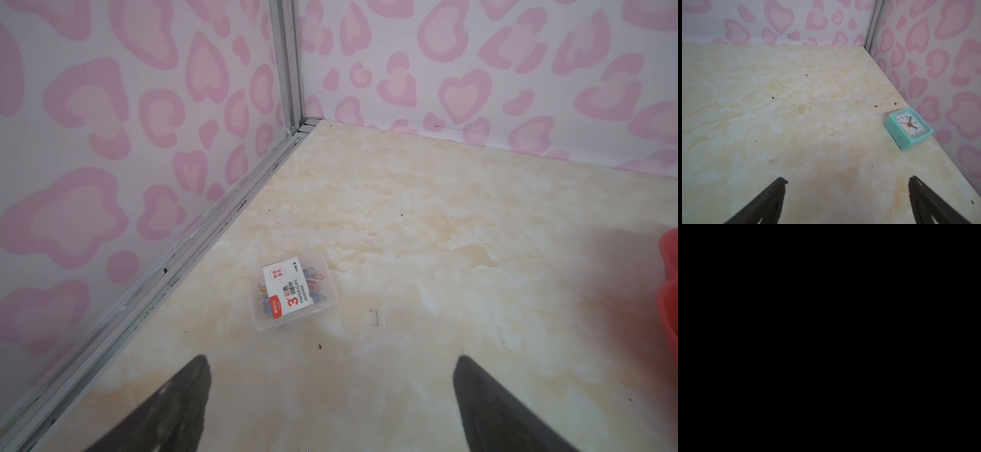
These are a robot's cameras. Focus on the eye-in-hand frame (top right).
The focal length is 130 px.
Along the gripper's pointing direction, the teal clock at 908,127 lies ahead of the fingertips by 4.9 inches.
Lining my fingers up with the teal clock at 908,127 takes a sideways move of 4.4 inches right.
